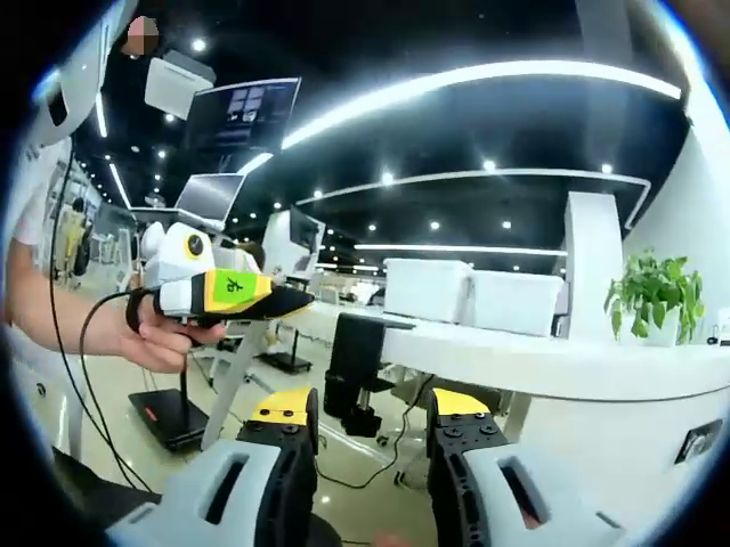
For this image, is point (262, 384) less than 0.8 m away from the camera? no
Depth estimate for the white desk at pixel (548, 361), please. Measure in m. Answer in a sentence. Its depth is about 0.11 m.
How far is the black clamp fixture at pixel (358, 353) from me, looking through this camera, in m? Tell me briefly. Around 0.18 m.
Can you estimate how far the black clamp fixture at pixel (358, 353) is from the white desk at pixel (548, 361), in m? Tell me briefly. Looks like 0.13 m.
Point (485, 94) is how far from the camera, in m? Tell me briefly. About 1.78 m from the camera.
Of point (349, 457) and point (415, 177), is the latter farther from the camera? yes
